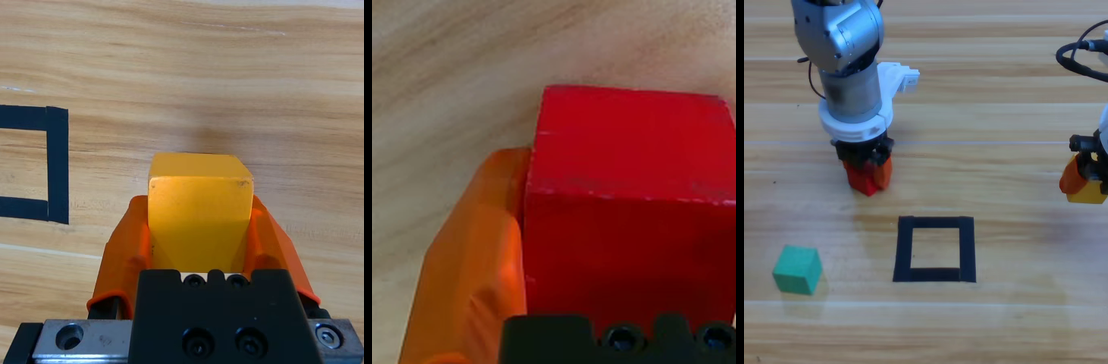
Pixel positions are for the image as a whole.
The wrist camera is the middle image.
**Question:** Ranking the surface at 563,351 and the surface at 489,185 by distance from the camera, which comes out farther?
**Answer:** the surface at 489,185

**Question:** What is the Euclidean distance between the surface at 711,361 and the red cube at 636,207, in centimetres?
**Answer:** 3.7cm

**Question:** Estimate the extra distance from the camera to the red cube at 636,207 compared with the surface at 711,361. (Unit: centimetres)
**Answer:** 3.3cm

